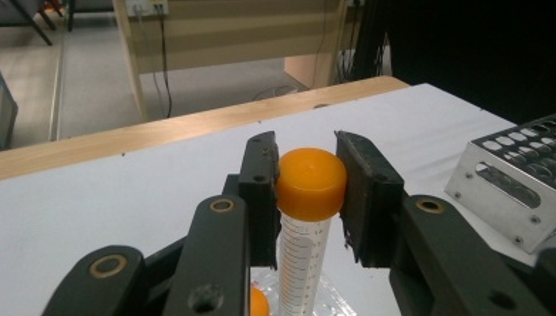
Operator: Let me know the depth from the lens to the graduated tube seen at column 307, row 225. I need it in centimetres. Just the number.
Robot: 9.7
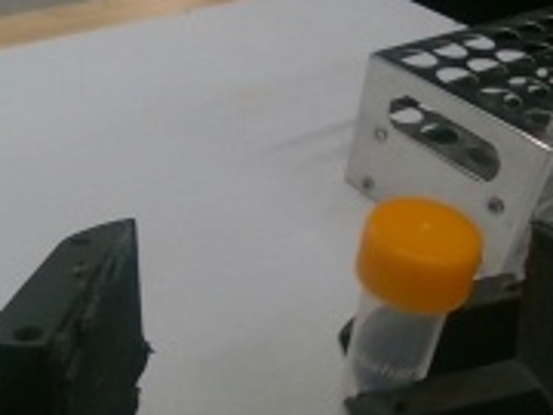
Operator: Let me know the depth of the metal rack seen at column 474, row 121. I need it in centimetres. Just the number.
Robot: 29.5
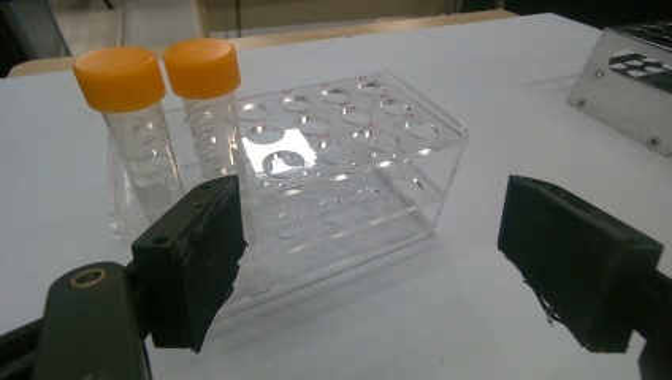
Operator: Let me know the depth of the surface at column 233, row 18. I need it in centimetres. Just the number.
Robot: 142.0
